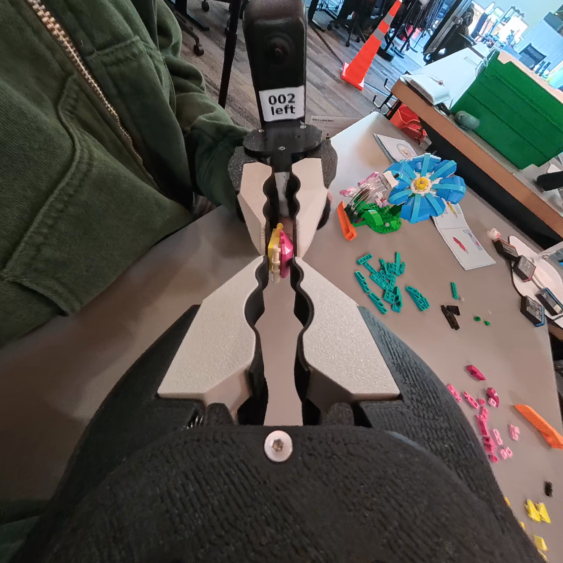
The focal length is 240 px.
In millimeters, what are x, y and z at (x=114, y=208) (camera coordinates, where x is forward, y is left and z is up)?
(147, 104, 45)

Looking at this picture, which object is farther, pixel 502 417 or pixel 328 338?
pixel 502 417

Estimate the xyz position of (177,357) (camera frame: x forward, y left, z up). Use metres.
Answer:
(0.074, 0.033, -0.024)

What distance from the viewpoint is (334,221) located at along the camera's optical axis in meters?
0.378

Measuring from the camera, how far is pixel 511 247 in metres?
0.558

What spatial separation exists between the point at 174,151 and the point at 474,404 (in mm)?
450

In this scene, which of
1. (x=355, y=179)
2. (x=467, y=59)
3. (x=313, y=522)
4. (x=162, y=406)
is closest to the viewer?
(x=313, y=522)

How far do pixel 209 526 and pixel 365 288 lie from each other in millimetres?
319

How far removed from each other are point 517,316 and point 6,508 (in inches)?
27.13

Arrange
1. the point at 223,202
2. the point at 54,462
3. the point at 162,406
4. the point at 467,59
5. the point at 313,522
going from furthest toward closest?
the point at 467,59
the point at 223,202
the point at 54,462
the point at 162,406
the point at 313,522

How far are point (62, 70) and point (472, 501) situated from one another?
0.794 feet

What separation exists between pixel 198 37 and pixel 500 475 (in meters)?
2.855

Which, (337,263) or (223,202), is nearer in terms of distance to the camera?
(223,202)

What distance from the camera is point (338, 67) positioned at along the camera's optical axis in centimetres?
290.7

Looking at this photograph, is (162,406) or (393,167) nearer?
(162,406)

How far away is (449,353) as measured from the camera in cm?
34.0

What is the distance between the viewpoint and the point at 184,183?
0.848ft

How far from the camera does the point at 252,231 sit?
6.63 inches

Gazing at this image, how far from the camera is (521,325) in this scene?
1.461ft

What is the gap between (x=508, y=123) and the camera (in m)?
0.618

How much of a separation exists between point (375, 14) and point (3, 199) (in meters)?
5.306

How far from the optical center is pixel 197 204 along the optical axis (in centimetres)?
30.4

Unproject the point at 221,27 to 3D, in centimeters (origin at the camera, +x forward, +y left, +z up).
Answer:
(212.5, 54.0, 227.8)
